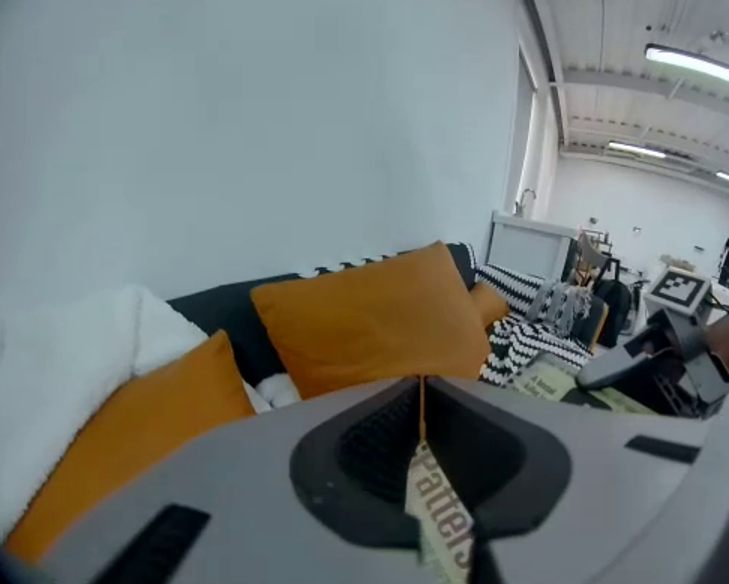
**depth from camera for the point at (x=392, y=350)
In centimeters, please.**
About 37.3 centimeters

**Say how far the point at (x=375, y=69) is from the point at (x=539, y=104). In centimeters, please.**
About 309.4 centimeters

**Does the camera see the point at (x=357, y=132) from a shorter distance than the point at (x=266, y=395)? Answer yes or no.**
No

